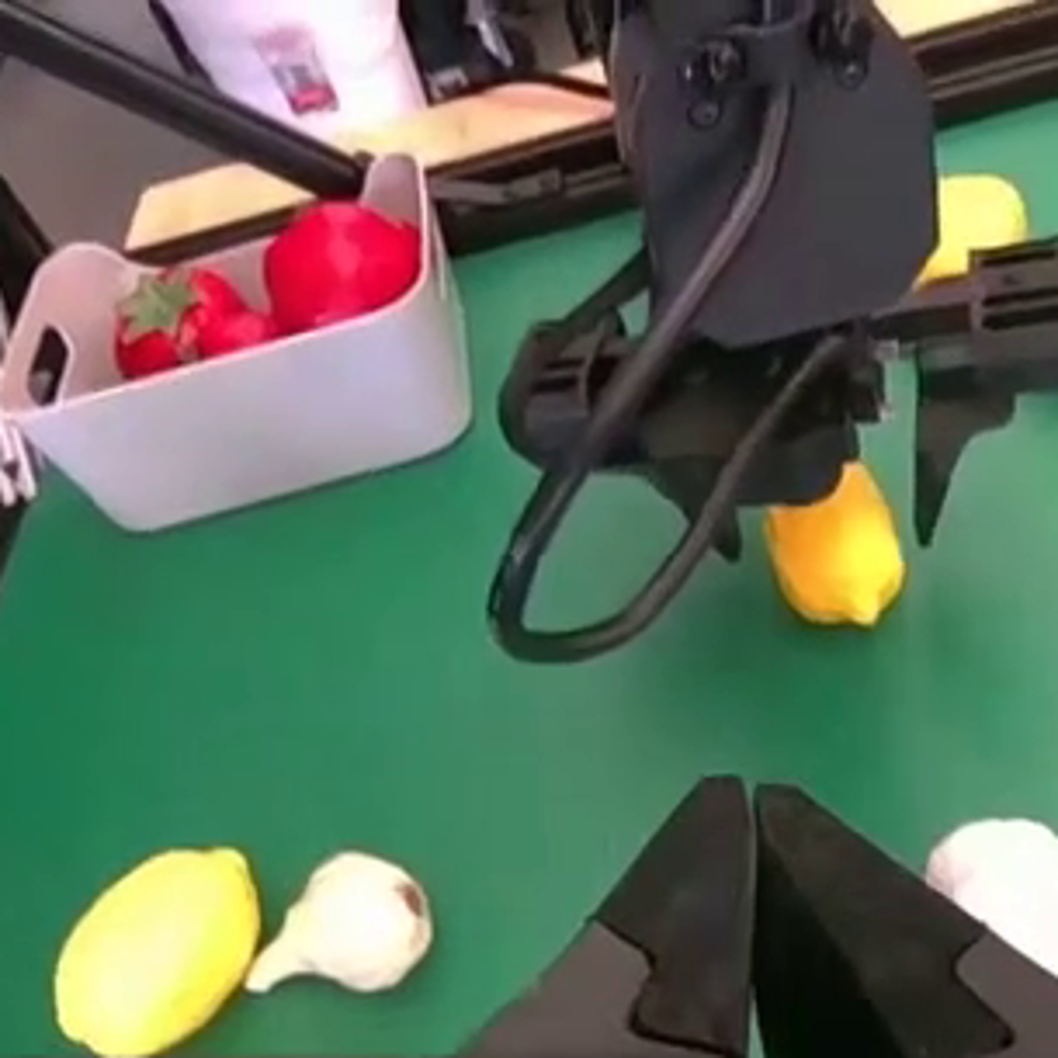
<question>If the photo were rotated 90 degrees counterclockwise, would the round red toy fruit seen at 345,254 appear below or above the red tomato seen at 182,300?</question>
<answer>above</answer>
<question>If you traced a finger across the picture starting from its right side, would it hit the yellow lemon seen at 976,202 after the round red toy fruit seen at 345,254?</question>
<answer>no</answer>
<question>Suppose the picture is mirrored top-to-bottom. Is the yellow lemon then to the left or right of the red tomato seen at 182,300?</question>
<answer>right</answer>
